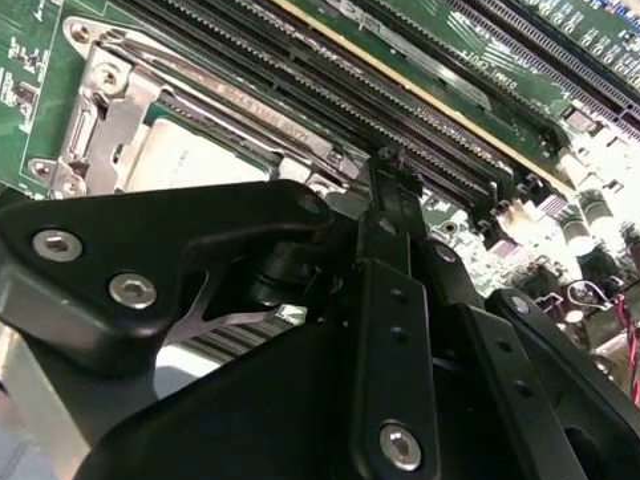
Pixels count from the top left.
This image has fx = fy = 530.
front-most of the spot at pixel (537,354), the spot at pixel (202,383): The spot at pixel (202,383)
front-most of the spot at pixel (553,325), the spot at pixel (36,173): The spot at pixel (553,325)
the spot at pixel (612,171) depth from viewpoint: 15 cm
